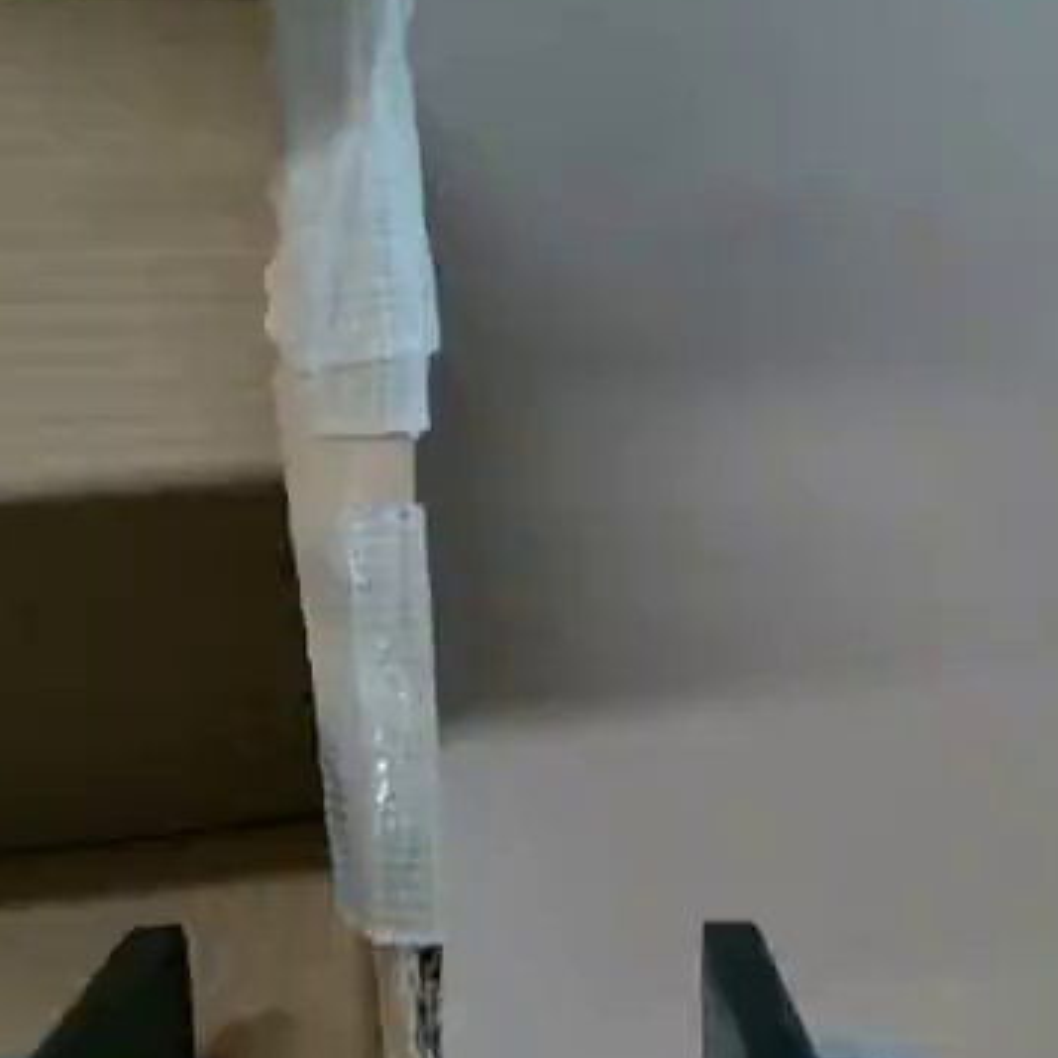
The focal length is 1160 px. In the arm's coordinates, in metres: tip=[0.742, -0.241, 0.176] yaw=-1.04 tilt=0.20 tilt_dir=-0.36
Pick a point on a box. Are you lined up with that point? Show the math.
Box: pixel (10, 670)
Spot straight below the gripper: (455, 957)
Offset right in the image ~ -0.099 m
Offset up in the image ~ 0.028 m
Image right, in the arm's axes = (cos(yaw), sin(yaw)) = (cos(-1.04), sin(-1.04)) = (0.506, -0.862)
Image up, in the arm's axes = (-sin(yaw), cos(yaw)) = (0.862, 0.506)
Move = offset right * image right + offset up * image up = -0.099 * (0.506, -0.862) + 0.028 * (0.862, 0.506) = (-0.026, 0.100) m
Goal = tip + move = (0.742, -0.241) + (-0.026, 0.100) = (0.716, -0.141) m
Distance to move = sqrt((-0.026)**2 + 0.100**2) = 0.103 m
Lined up (within 0.02 m)? 0.103 >= 0.02, so no
